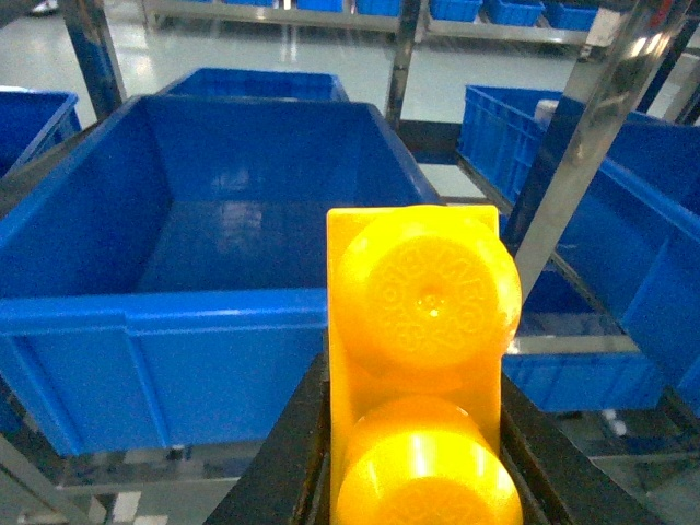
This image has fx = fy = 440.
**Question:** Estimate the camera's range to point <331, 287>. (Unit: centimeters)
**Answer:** 6.9 cm.

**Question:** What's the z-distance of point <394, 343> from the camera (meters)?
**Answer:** 0.066 m.

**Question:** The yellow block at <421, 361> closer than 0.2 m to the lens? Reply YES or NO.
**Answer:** YES.

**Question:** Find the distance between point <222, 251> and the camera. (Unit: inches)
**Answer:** 24.9 in.

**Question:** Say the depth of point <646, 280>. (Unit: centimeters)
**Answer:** 49.9 cm.

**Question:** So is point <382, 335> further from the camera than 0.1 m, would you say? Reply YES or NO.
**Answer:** NO.

